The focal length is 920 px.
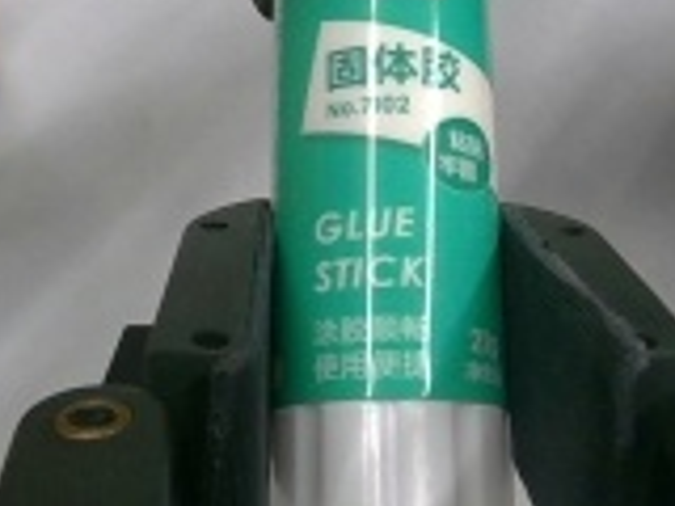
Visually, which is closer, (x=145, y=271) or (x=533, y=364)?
(x=533, y=364)

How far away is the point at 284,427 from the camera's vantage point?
8.6 centimetres

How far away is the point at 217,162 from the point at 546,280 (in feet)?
0.37

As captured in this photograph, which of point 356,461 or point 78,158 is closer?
point 356,461

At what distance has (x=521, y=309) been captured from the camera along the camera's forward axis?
88 mm

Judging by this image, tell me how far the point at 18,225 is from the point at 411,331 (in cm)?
10.6

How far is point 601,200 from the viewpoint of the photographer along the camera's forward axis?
20.5cm

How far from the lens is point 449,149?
0.09 meters

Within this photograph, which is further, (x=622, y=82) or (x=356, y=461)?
(x=622, y=82)

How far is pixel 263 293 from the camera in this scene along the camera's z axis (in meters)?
0.08

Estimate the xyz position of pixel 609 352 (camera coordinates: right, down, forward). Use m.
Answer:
(0.022, 0.008, 0.075)

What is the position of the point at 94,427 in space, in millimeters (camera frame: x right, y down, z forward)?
(-18, 13, 68)

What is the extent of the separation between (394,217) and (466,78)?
0.02 m

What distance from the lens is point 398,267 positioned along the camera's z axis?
0.08 meters

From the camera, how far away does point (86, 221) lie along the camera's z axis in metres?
0.17

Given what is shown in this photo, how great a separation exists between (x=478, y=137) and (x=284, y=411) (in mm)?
32

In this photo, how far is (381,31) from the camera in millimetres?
88
